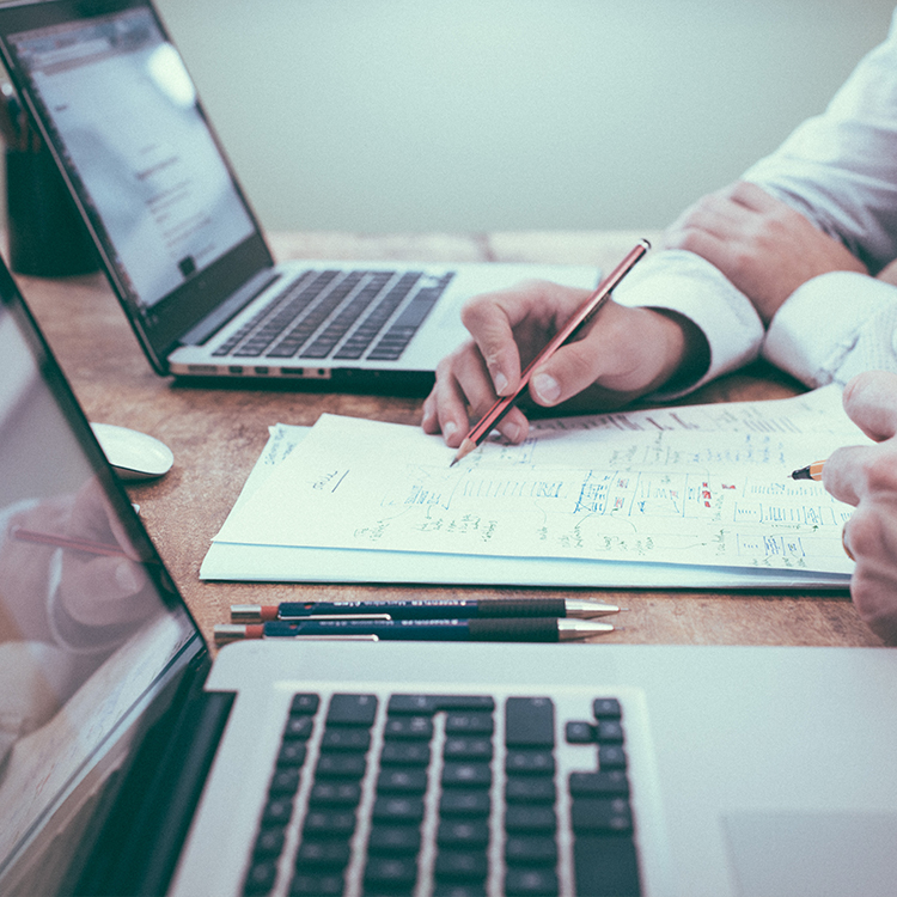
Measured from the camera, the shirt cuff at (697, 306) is six hundred thirty-one millimetres away.
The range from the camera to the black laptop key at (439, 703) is three hundred ninety-five millimetres.
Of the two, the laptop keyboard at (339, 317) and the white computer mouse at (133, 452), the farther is the laptop keyboard.
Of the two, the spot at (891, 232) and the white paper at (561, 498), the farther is the spot at (891, 232).
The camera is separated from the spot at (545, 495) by five hundred sixteen millimetres.
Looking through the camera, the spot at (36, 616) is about three hundred eighty millimetres away.
